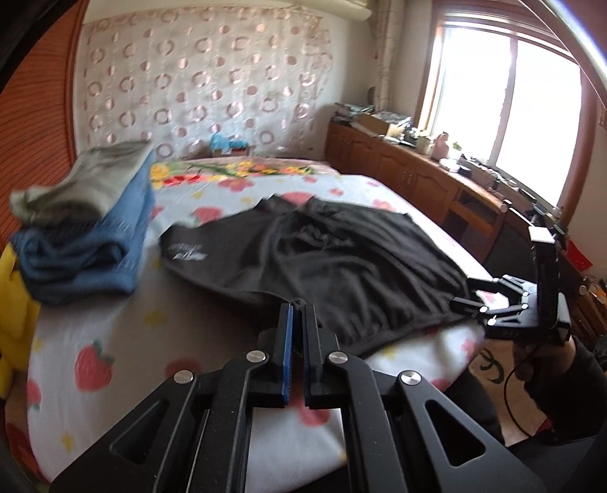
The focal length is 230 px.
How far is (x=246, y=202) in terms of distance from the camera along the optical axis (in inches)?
14.36

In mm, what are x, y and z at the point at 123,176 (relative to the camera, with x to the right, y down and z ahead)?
(-188, -86, 191)

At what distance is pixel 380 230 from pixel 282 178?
0.225 meters

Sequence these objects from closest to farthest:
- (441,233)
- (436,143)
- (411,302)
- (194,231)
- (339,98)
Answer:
(411,302), (194,231), (441,233), (436,143), (339,98)

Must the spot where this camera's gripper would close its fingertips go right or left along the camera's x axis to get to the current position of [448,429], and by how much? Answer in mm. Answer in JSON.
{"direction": "right", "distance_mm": 43}

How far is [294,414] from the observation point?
0.144 metres

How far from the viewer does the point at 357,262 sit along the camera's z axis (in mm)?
275

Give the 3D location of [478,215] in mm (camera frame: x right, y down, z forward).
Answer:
(975, -222, 982)

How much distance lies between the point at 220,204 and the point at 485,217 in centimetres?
128.9

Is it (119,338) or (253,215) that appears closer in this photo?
(119,338)

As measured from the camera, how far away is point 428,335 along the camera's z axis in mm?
215

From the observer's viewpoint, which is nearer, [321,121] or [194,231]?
[194,231]

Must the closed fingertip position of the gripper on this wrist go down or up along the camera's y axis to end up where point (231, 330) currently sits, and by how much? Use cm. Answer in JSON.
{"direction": "down", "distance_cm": 2.9}

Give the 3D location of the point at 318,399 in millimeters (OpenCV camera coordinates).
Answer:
(6, 44, 62)

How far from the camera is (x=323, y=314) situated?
0.713 ft

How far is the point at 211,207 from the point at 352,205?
0.795 feet

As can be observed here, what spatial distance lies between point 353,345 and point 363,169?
1801mm

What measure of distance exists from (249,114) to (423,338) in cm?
200.2

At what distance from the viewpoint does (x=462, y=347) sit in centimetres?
20.3

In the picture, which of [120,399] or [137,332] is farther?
[137,332]

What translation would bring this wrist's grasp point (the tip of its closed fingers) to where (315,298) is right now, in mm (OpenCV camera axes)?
(18, 7, 101)

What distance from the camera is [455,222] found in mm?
1228

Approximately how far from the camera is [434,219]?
127.6 centimetres

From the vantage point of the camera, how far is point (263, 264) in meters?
0.253

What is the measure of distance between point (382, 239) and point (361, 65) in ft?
7.482

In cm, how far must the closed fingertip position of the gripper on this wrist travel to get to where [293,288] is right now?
10.3

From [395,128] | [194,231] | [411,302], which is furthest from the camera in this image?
[395,128]
